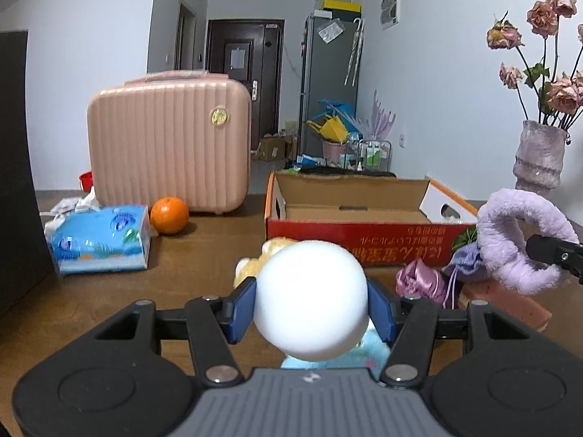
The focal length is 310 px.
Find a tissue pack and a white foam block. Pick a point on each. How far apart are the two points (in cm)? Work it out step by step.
Tissue pack: pixel (101, 240), depth ~ 32.1 cm
White foam block: pixel (310, 299), depth ~ 12.2 cm
Gap in the image plane ~ 26.8 cm
Depth gap = 32.1 - 12.2 = 19.9 cm
Distance = sqrt(gap in the image plane**2 + depth gap**2) = sqrt(26.8**2 + 19.9**2) = 33.4 cm
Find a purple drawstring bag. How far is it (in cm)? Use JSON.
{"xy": [467, 258], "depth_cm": 29.2}
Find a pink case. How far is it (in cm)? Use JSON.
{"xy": [170, 142], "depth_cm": 46.9}
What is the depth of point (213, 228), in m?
0.493
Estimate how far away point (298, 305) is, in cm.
12.2
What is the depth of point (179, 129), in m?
0.464
